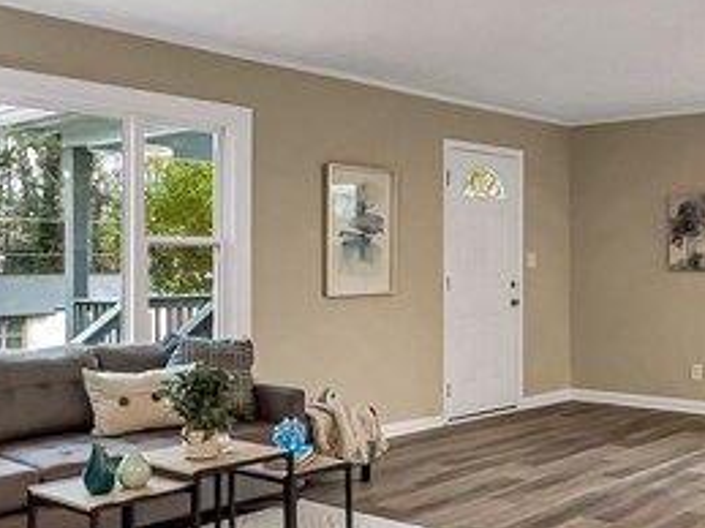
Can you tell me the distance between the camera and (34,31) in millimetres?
4871

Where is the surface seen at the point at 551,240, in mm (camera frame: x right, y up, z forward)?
(1802, 209, 8293)

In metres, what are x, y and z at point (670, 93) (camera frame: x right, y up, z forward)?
(2.44, 1.30, 6.98)

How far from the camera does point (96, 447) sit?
3360 millimetres

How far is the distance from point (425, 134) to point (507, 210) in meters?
1.21

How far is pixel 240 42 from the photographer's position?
5529 mm

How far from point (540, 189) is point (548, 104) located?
35.8 inches

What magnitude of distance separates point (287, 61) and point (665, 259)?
380 cm

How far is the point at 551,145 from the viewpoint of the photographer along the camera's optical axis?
826 cm

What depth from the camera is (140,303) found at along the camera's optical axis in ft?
17.6

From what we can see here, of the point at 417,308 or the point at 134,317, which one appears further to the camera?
the point at 417,308

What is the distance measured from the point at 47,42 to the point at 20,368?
5.52 ft

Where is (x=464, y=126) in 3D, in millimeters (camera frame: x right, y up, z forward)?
(901, 1093, 7374)

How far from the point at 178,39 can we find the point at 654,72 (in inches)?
124

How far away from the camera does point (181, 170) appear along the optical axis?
558cm

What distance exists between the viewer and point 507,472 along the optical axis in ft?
18.4

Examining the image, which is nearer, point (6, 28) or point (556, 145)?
point (6, 28)

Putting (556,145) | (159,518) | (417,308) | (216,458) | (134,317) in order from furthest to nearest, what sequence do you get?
(556,145) → (417,308) → (134,317) → (159,518) → (216,458)

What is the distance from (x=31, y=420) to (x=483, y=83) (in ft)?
12.6

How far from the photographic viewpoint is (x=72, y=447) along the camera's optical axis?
4249mm

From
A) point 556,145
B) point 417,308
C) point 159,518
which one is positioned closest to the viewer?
point 159,518

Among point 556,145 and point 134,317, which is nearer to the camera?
point 134,317

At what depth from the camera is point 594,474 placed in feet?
18.1
